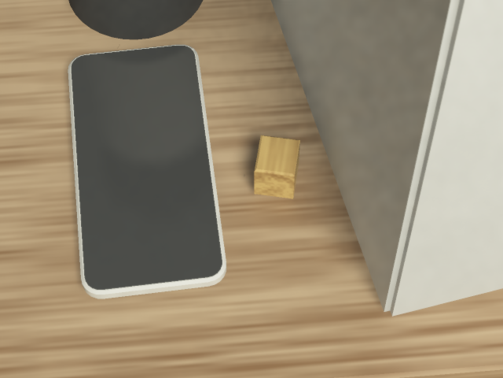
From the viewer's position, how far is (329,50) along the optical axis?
1.998 feet

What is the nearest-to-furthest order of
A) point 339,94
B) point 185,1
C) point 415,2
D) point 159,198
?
point 415,2 → point 339,94 → point 159,198 → point 185,1

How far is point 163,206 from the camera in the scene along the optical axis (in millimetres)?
649

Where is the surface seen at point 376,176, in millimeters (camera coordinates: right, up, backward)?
(61, 6, -574)

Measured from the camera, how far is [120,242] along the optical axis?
63.7cm

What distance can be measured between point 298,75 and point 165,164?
0.10 m

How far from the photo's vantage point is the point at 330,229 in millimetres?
650

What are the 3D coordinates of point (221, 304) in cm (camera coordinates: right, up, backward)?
(-1.6, -6.1, -62.7)

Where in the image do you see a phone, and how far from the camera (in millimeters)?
[144,173], 660 millimeters

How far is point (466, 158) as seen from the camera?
0.50 metres

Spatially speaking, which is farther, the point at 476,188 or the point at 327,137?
the point at 327,137

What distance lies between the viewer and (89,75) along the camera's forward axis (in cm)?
69.6

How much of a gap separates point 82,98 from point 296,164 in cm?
13.5

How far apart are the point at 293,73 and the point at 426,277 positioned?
0.565ft

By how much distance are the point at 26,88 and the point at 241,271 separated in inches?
6.98

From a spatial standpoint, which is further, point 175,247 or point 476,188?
point 175,247

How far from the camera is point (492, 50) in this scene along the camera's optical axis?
1.434ft

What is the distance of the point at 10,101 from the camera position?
0.70 m
